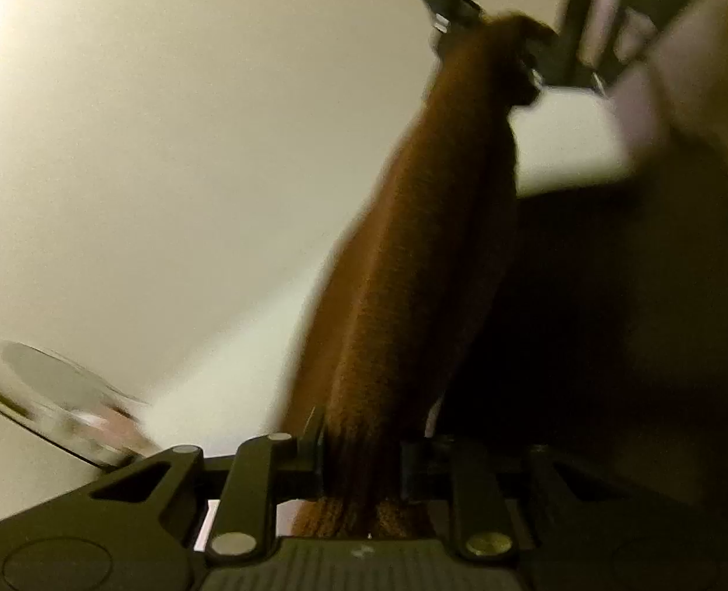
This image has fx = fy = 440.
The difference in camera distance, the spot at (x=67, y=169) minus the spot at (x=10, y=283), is -25.1 centimetres.
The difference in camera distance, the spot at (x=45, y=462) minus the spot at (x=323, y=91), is 96.4 centimetres.
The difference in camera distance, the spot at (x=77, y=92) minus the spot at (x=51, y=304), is -41.4 centimetres.
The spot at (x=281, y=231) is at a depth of 78.9 centimetres.
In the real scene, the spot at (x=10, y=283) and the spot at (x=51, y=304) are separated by 15.7 centimetres, point to point.
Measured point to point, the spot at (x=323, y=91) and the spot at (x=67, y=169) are 54.5 centimetres apart.
